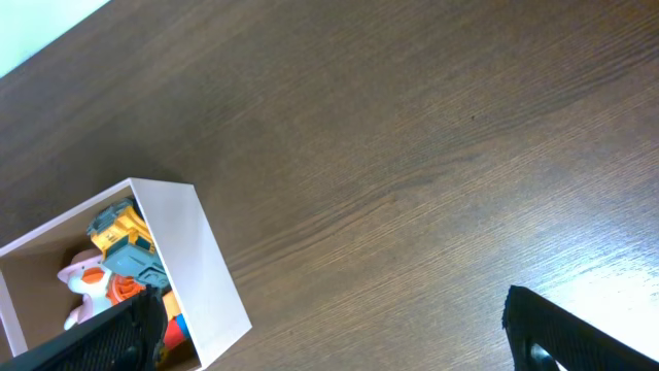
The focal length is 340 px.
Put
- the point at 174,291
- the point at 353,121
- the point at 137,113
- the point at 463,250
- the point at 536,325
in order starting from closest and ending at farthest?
the point at 536,325 < the point at 174,291 < the point at 463,250 < the point at 353,121 < the point at 137,113

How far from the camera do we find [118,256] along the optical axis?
0.325 m

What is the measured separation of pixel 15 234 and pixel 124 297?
226 millimetres

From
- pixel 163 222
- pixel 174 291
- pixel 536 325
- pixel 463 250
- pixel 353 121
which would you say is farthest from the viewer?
pixel 353 121

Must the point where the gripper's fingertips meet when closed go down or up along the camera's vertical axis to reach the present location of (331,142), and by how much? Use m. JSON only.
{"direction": "up", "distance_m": 0.082}

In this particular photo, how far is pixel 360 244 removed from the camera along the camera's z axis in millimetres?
370

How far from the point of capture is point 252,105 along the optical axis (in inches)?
15.94

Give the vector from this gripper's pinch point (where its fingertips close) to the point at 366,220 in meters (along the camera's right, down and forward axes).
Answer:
(0.044, 0.005, 0.276)

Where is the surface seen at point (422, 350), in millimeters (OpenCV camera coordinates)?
(102, 176, 351)

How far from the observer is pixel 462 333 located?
13.58 inches

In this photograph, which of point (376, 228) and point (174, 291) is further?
point (376, 228)

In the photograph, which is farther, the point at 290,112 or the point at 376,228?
the point at 290,112

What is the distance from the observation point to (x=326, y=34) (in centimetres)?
39.4

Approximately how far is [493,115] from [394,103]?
10.5 cm

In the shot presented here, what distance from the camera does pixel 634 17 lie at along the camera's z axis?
337mm

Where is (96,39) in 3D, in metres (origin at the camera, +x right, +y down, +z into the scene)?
(-0.316, -0.198, 0.454)

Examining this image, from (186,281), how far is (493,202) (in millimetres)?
317

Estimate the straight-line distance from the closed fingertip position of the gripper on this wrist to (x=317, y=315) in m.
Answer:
0.300

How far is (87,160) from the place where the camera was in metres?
0.443

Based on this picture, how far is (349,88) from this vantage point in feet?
1.263

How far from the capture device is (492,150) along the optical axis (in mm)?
352

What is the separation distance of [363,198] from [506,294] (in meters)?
0.175

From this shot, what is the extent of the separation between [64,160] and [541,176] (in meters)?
0.588

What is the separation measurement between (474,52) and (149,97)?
39.8 centimetres

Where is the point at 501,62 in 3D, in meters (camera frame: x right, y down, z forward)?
(0.189, -0.131, 0.357)

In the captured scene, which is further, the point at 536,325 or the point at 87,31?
the point at 87,31

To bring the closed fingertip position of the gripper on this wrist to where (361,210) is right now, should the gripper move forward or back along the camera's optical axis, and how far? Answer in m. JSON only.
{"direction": "forward", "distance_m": 0.278}
